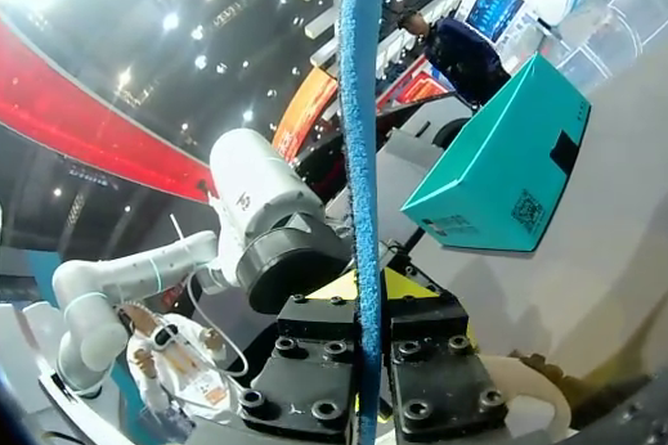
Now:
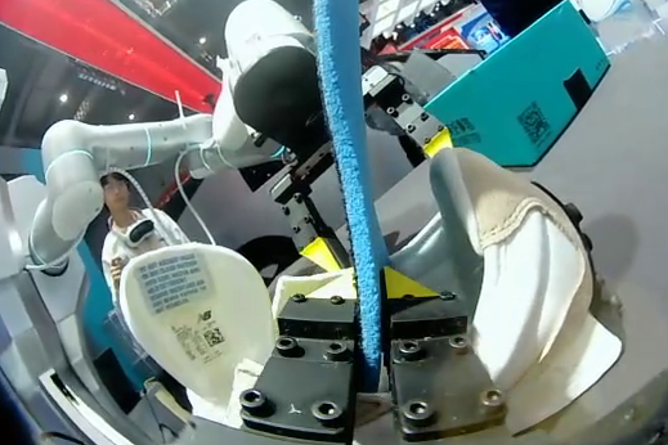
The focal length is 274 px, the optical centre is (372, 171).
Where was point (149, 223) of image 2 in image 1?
[173, 327]
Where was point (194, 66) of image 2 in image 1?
[181, 154]
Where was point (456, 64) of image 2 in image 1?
[434, 114]
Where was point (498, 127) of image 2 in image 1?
[493, 223]
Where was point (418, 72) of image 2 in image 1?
[402, 149]
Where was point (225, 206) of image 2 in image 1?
[238, 293]
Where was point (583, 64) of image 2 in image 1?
[565, 123]
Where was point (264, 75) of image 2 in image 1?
[267, 288]
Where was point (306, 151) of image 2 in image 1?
hidden
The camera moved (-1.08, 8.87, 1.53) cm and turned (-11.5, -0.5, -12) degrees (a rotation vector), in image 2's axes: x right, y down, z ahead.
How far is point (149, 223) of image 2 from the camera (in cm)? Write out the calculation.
In image 1: (173, 327)
Lens distortion: too large to triangulate
Depth by eye ≈ 89.2 cm
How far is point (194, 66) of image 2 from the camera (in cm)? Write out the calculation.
In image 1: (181, 154)
Lens distortion: too large to triangulate
Depth by eye ≈ 475.2 cm
